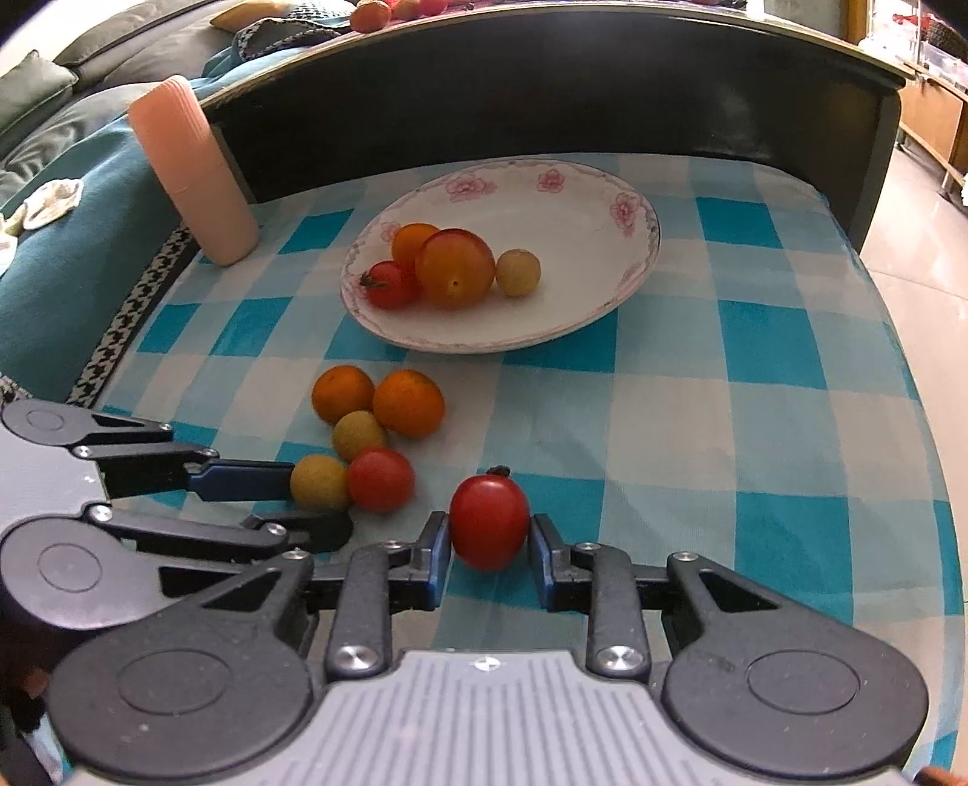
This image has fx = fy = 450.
The vertical direction in the picture that takes the red cherry tomato at x=391, y=288 to the tan fruit at x=357, y=432 is down.
In this shot, the vertical image direction of the pink cylinder with respect to the red cherry tomato at x=391, y=288 is up.
The tan fruit at x=357, y=432 lies, in relation to the pink cylinder, on the right side of it in the image.
Compared with the red cherry tomato at x=391, y=288, the pink cylinder sits to the left in the photo.
